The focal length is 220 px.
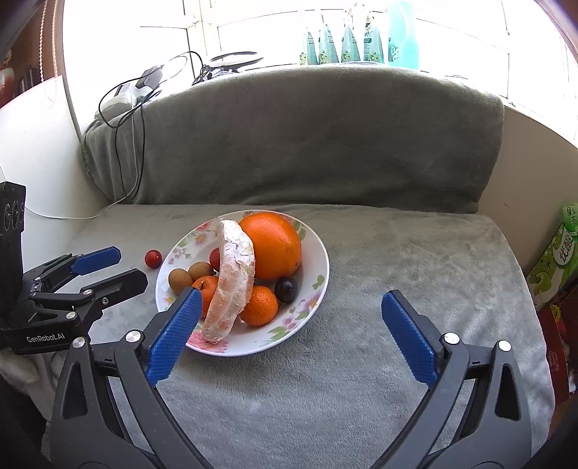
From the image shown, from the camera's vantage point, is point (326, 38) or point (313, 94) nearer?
point (313, 94)

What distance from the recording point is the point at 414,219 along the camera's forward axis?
275 mm

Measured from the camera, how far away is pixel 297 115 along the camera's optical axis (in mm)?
264

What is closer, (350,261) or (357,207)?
(350,261)

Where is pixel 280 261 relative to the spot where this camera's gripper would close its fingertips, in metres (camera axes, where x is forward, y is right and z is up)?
(0.063, -0.009, 0.007)

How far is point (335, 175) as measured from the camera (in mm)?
311

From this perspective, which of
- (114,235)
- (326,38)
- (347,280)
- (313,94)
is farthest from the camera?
(326,38)

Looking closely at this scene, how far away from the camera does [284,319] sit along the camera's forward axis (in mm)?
175

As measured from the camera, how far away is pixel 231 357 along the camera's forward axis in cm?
16.9

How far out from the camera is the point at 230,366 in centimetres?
16.3

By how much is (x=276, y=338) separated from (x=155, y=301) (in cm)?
16.4

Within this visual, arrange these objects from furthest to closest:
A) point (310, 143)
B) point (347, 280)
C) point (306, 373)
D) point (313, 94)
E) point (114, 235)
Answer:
1. point (114, 235)
2. point (310, 143)
3. point (313, 94)
4. point (347, 280)
5. point (306, 373)

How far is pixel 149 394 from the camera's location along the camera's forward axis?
0.128 ft

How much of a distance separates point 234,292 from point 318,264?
8.7cm

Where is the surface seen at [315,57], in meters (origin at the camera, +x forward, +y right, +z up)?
(0.497, 0.072, 0.490)

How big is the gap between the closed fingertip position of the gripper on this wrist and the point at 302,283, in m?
0.079

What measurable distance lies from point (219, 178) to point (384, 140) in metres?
0.260

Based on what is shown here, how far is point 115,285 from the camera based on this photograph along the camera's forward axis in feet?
0.373

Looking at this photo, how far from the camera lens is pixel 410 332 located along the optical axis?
0.245 ft

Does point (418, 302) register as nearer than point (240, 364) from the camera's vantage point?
No

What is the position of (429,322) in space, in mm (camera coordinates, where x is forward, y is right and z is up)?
(73, 57, -39)

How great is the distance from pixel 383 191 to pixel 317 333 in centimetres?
22.5

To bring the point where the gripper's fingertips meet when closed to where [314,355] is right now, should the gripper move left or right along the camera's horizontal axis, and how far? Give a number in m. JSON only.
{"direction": "right", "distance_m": 0.019}

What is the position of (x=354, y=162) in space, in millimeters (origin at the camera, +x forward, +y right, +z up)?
(291, 90, 92)

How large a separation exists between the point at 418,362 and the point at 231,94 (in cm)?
32.6

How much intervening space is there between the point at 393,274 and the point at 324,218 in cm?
12.2

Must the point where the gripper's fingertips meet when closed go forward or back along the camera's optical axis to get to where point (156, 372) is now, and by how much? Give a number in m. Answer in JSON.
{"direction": "back", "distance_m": 0.072}
